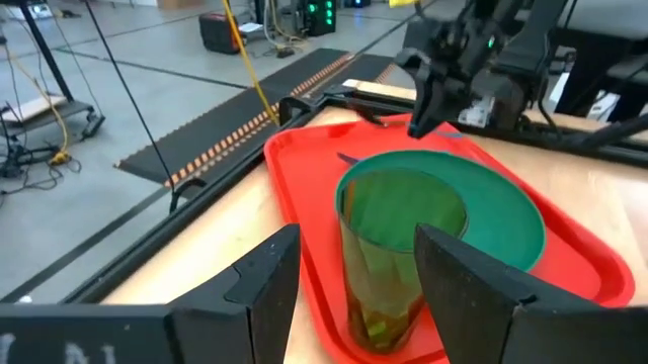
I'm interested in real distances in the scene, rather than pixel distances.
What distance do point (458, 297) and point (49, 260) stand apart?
1984mm

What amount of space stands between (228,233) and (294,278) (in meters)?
0.354

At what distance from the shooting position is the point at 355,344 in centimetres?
30.7

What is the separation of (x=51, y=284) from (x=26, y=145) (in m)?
1.427

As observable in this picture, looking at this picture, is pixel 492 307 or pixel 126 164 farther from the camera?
pixel 126 164

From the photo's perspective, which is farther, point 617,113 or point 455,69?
point 617,113

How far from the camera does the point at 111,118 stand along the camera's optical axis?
8.696 feet

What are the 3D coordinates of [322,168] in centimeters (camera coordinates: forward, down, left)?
(54.3, -2.8, 0.7)

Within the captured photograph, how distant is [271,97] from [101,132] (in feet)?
4.410

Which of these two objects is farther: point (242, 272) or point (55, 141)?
point (55, 141)

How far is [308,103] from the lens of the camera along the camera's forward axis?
68.6cm

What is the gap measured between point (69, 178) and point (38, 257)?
2.166ft

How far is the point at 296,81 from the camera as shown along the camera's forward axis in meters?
3.193

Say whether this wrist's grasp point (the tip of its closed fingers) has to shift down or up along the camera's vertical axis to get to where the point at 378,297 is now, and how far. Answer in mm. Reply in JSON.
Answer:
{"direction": "down", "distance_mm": 62}

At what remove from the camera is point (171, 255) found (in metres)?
0.397

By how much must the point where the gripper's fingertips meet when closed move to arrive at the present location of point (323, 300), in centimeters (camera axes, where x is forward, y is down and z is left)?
(23.0, 10.1, 1.3)

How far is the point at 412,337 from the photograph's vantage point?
315 millimetres

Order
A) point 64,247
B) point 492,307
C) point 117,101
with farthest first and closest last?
point 117,101
point 64,247
point 492,307

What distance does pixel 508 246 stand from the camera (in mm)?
386

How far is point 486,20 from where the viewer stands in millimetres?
366

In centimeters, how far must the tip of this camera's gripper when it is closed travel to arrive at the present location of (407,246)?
19.1

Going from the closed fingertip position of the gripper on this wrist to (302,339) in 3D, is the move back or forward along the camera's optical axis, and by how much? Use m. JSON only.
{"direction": "forward", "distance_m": 0.204}

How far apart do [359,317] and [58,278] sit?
170.3 centimetres

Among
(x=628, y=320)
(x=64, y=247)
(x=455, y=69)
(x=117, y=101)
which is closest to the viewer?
(x=628, y=320)

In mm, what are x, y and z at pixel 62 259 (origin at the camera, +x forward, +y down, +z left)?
(1518, 347, 1238)

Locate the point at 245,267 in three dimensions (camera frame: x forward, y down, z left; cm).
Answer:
(7.5, 1.9, 1.9)

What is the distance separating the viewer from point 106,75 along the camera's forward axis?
3.430 m
